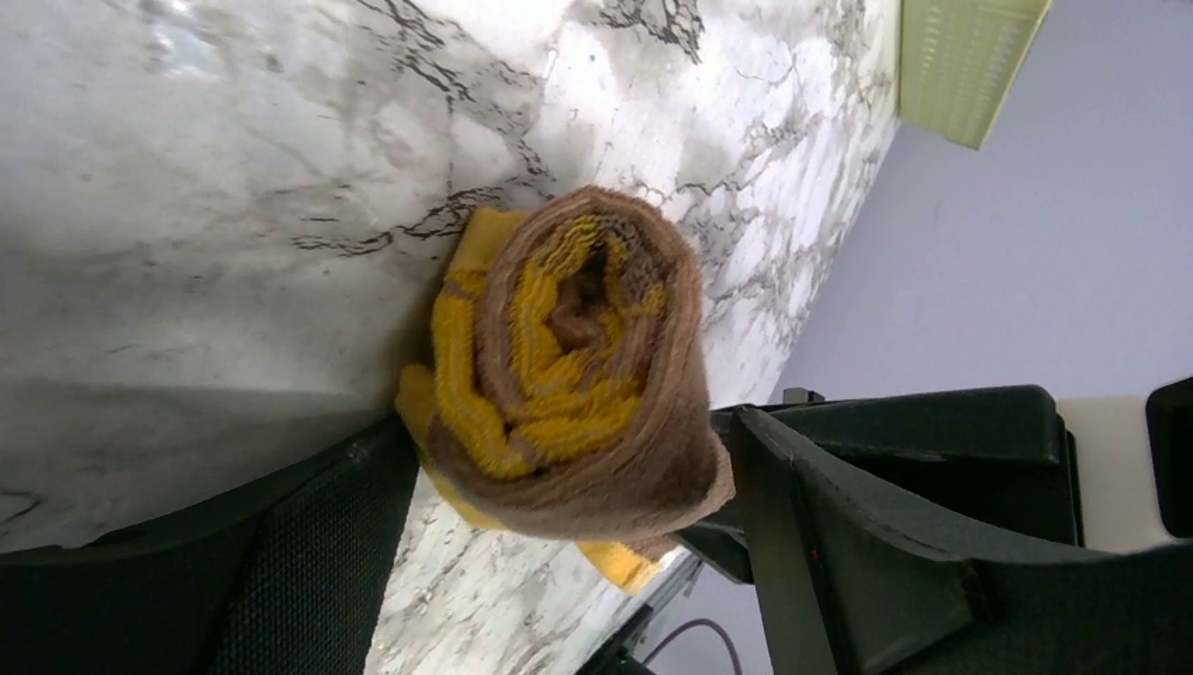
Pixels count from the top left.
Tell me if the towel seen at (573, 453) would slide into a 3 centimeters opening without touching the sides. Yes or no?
no
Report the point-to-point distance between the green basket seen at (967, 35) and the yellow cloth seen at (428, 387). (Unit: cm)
44.1 centimeters
